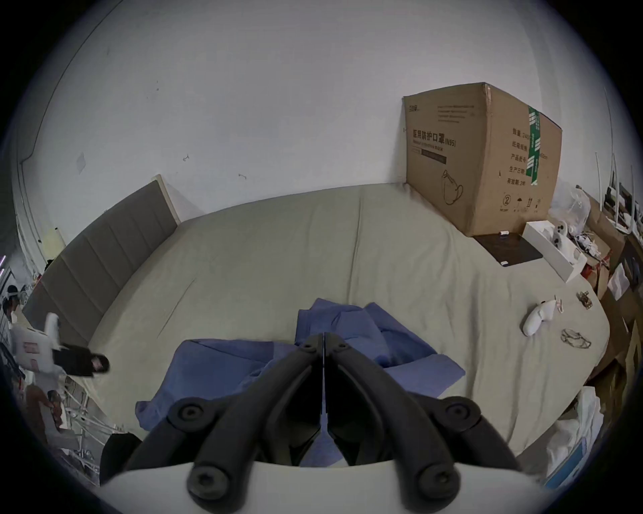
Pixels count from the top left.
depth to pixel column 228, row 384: 26.0 cm.
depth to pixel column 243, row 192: 101.7 cm.
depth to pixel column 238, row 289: 47.1 cm.
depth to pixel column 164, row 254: 73.9 cm.
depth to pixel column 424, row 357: 25.7 cm.
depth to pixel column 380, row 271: 45.3 cm.
